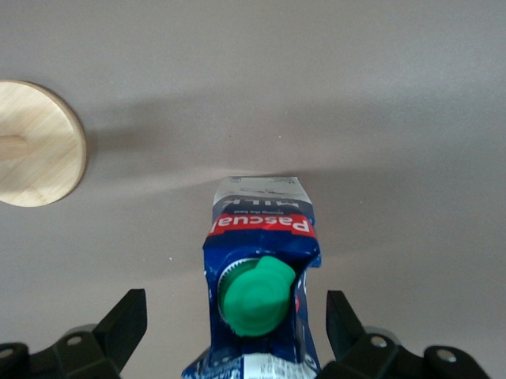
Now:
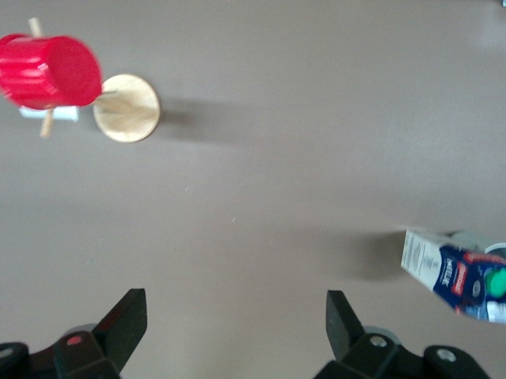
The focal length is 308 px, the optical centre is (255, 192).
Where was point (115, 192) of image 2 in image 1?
[53, 289]
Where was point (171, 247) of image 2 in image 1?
[172, 351]
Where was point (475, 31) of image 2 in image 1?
out of view
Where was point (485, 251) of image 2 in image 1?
out of view
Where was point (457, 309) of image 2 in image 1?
out of view
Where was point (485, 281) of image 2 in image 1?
out of view
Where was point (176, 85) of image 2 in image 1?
[98, 80]
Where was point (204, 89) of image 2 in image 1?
[152, 75]
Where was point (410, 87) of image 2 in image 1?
out of view
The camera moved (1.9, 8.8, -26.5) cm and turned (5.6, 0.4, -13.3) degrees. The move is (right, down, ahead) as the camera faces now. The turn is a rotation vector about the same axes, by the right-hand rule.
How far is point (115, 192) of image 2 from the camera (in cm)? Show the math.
In image 1: (53, 289)
Lens distortion: small
With the camera's turn undone = (53, 289) rotated by (-5.6, -0.4, 13.3) degrees = (23, 272)
Shift in x = 23 - 115 = -92 px
Pixels from centre = 23 - 255 = -232 px
Depth = (focal length * move right - pixels from centre * move ahead) / shift = (308 * 1.9 - (-232) * (-26.5)) / (-92) = (585.2 - 6148) / (-92) = -5562.8 / (-92) = 60.5 cm
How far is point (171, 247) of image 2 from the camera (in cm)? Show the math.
In image 1: (172, 351)
Lens distortion: small
With the camera's turn undone = (172, 351) rotated by (-5.6, -0.4, 13.3) degrees = (125, 366)
Shift in y = 366 - 247 = 119 px
Pixels from centre = 366 - 192 = 174 px
Depth = (focal length * move down - pixels from centre * move ahead) / shift = (308 * 8.8 - 174 * (-26.5)) / 119 = (2710.4 - (-4611)) / 119 = 7321.4 / 119 = 61.5 cm
